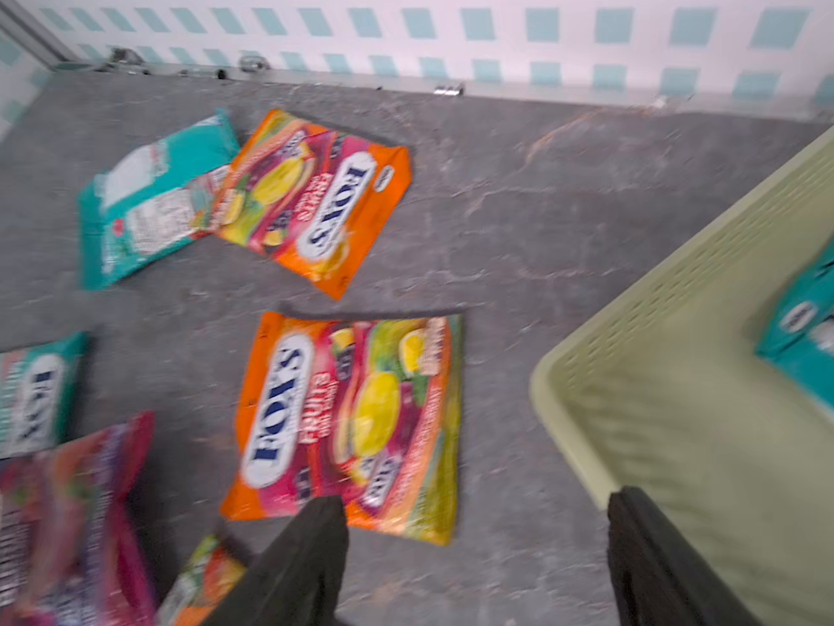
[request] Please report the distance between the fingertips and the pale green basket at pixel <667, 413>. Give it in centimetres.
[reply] 20.5 cm.
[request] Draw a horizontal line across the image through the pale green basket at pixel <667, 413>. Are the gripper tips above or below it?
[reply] Below.
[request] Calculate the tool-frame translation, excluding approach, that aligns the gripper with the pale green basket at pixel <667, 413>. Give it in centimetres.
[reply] 11.5 cm to the right, 9.5 cm down.
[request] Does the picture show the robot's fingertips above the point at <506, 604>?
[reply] Yes.
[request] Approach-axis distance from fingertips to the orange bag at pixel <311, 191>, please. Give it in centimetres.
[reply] 30.3 cm.
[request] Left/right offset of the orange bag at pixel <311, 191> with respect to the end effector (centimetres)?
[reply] 14.5 cm to the left.
